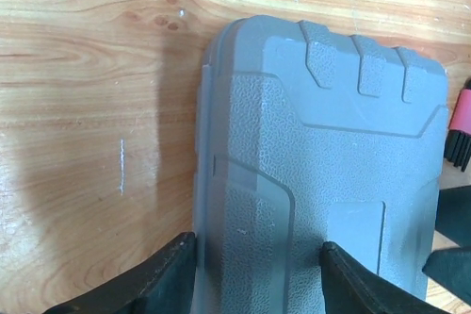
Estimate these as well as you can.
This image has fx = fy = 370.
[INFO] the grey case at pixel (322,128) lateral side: right
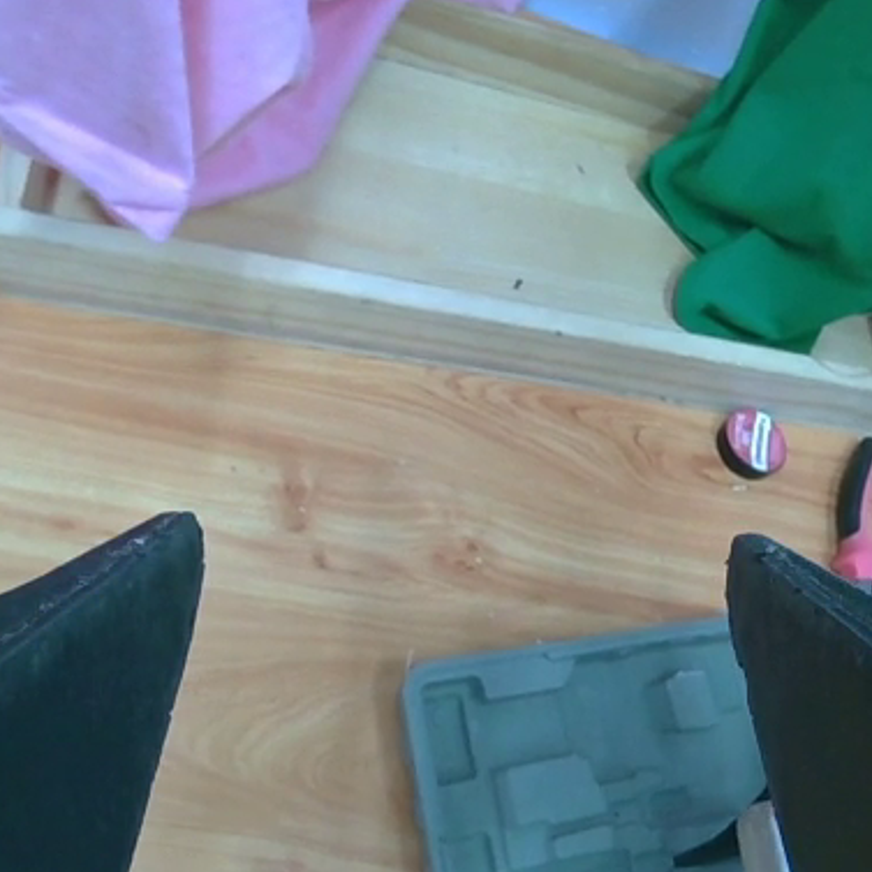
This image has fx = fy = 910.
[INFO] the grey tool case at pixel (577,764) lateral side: right
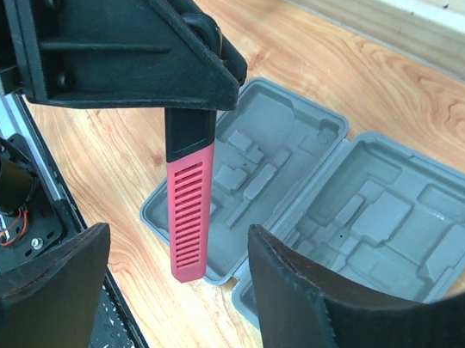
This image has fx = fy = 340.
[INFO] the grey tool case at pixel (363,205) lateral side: right
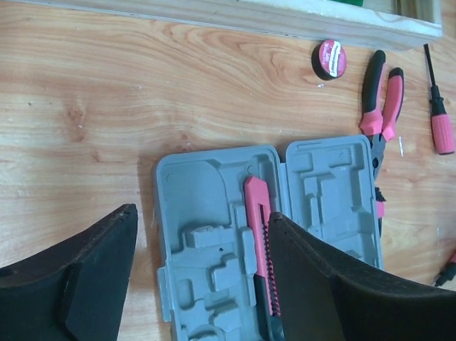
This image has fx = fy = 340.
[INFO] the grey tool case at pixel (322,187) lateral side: right
